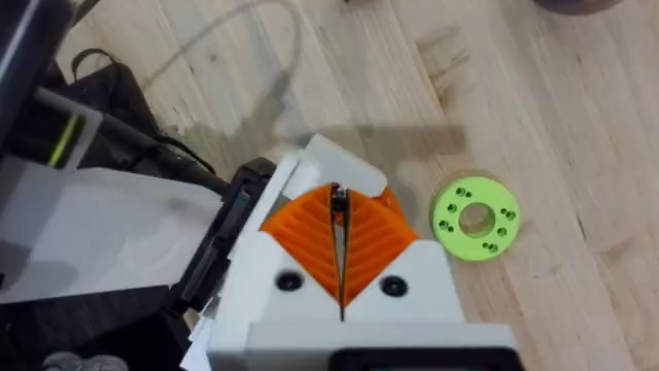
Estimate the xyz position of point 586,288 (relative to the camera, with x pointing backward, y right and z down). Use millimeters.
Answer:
(-416, 279, 119)

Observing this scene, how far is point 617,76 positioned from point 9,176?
490 mm

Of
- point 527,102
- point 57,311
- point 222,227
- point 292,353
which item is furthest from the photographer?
point 57,311

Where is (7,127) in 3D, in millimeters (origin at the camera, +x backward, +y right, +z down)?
(-103, -89, -14)

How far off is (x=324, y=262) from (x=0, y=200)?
0.359ft

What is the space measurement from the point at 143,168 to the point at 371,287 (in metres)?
0.176

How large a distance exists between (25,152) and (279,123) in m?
0.301

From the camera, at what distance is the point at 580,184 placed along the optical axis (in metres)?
0.402

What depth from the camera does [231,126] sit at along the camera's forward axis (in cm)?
40.6

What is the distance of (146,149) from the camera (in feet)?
0.791

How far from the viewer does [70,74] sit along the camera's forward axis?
40.5 cm

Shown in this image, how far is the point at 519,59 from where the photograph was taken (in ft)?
1.276

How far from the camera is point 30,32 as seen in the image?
10.0cm

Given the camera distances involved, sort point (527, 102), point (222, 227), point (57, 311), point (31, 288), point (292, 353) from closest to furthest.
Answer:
1. point (292, 353)
2. point (31, 288)
3. point (222, 227)
4. point (527, 102)
5. point (57, 311)

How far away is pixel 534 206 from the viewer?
1.335 feet

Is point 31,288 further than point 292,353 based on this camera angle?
Yes

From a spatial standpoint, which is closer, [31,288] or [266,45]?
[31,288]

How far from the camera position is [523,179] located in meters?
0.404

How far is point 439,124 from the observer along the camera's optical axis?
399 millimetres

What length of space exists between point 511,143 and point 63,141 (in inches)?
15.48

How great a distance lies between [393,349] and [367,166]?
141mm

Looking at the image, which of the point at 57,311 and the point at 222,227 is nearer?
the point at 222,227

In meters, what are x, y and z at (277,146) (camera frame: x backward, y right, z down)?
(-0.408, -0.061, -0.036)
